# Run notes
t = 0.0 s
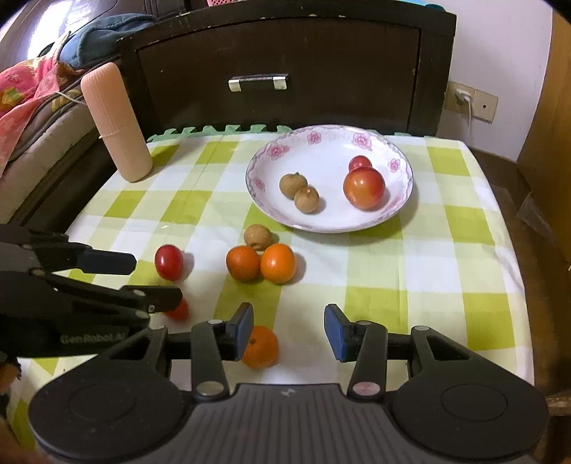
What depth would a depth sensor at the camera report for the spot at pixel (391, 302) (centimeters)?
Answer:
21.7
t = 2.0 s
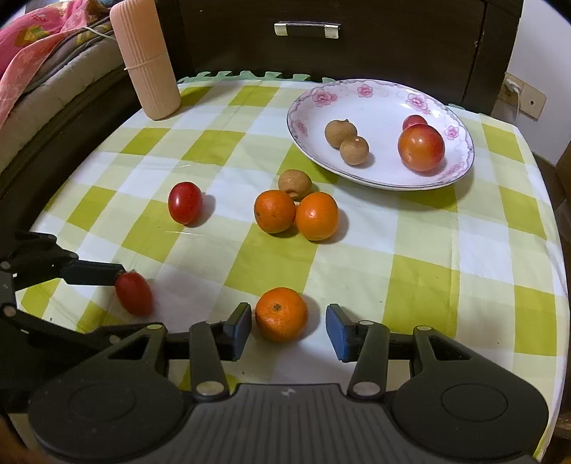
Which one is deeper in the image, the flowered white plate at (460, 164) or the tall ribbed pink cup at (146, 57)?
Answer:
tall ribbed pink cup
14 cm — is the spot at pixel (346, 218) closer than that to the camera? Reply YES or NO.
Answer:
NO
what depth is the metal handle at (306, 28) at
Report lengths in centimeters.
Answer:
26.5
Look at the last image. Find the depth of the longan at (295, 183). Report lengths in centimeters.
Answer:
20.6
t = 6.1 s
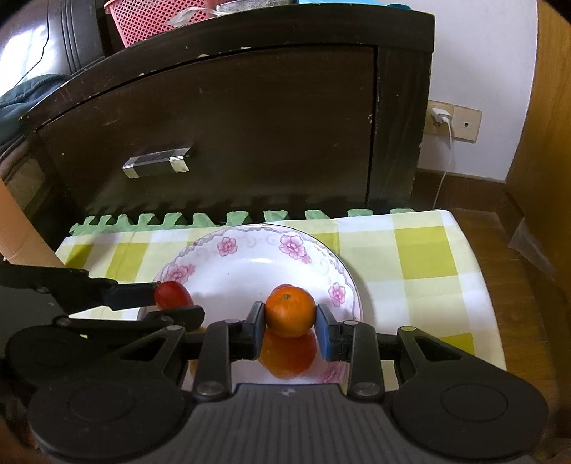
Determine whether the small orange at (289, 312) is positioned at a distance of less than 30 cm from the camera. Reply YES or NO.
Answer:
YES
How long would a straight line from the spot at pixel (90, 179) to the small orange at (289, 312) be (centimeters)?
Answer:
36.0
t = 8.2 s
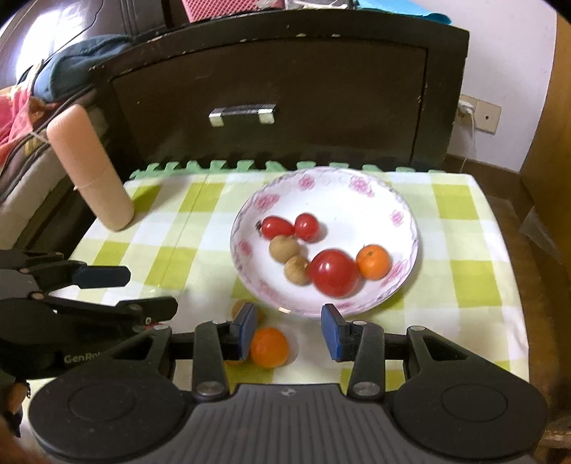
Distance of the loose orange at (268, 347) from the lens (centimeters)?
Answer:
20.2
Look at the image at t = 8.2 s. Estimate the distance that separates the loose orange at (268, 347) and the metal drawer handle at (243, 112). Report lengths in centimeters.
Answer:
27.9
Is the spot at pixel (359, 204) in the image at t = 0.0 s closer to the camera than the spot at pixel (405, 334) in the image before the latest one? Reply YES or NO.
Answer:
NO
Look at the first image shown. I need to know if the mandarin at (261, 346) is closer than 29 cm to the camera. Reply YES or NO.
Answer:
YES
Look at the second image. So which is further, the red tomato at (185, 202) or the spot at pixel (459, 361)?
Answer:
red tomato at (185, 202)
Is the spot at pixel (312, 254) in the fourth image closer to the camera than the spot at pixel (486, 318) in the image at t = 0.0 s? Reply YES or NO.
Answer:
NO
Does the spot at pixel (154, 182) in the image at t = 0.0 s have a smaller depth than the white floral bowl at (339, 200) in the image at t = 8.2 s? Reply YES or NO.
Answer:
NO
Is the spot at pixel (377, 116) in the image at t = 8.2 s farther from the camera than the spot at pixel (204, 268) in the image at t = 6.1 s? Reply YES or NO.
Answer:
YES
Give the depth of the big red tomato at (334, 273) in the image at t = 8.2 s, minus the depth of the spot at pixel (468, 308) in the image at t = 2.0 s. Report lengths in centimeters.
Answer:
5.6
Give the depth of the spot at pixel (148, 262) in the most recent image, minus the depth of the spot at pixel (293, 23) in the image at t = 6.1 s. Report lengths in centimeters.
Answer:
14.7
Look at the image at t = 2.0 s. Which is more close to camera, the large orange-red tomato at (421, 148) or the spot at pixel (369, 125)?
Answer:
large orange-red tomato at (421, 148)
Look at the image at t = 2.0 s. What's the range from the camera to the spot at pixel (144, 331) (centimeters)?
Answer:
8.2
